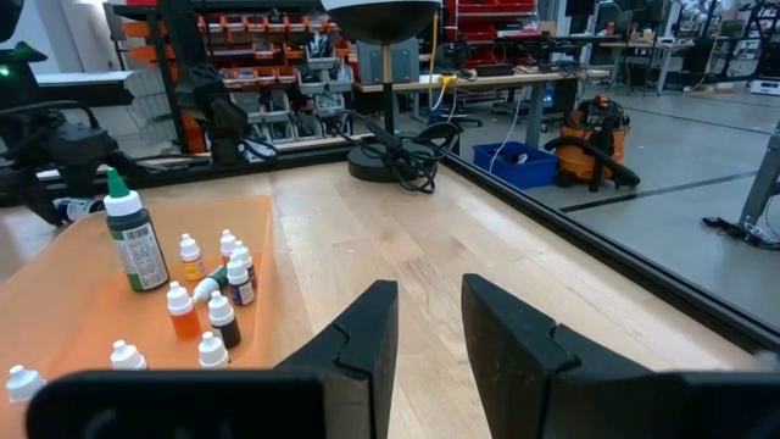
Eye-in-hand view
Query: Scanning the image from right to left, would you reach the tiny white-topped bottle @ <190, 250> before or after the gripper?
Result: after
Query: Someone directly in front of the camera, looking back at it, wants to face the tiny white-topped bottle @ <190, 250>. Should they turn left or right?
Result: right
